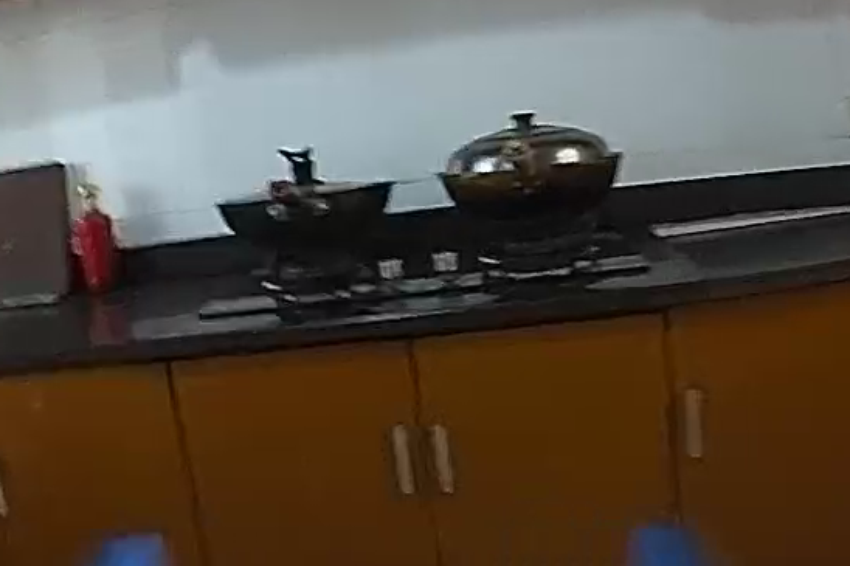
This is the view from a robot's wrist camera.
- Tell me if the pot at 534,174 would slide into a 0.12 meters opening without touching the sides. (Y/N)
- N
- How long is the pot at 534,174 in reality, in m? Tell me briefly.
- around 0.26 meters
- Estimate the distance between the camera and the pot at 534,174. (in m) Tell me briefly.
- 1.54 meters or so.
